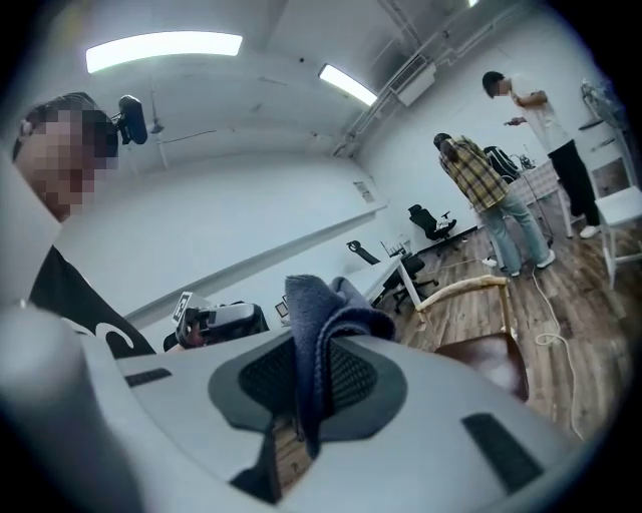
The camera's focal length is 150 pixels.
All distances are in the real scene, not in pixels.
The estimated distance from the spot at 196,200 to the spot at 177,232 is 0.43 meters.
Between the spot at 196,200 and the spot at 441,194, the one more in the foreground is the spot at 196,200.
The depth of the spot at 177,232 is 1.20 meters.
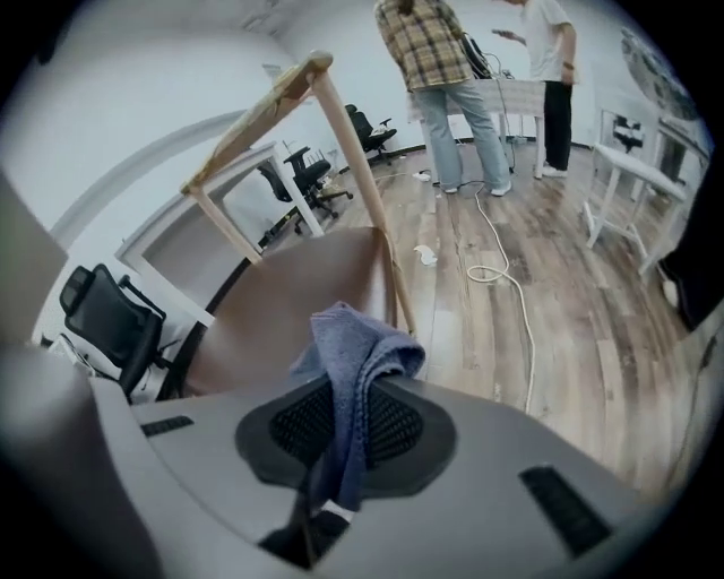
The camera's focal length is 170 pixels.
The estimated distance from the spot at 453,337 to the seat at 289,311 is 0.50 meters.
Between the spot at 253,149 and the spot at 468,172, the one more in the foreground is the spot at 253,149.
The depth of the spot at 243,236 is 1.58 meters.
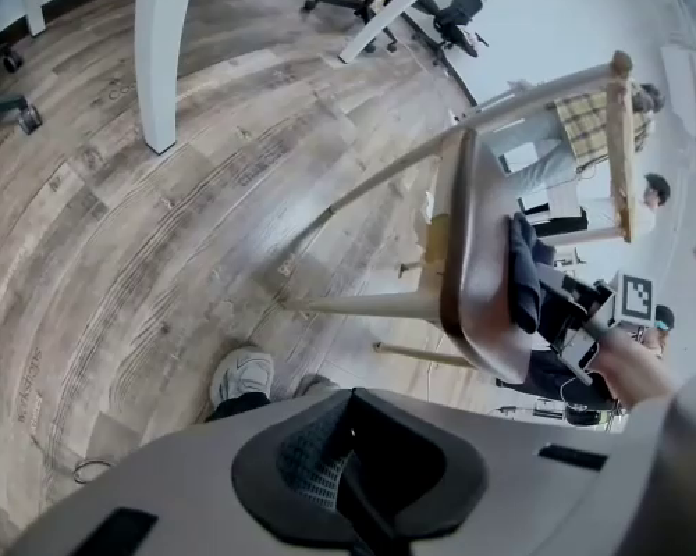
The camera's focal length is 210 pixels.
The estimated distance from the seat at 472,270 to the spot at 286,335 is 0.42 meters.
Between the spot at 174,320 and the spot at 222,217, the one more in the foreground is the spot at 174,320.
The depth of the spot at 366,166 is 0.71 meters.
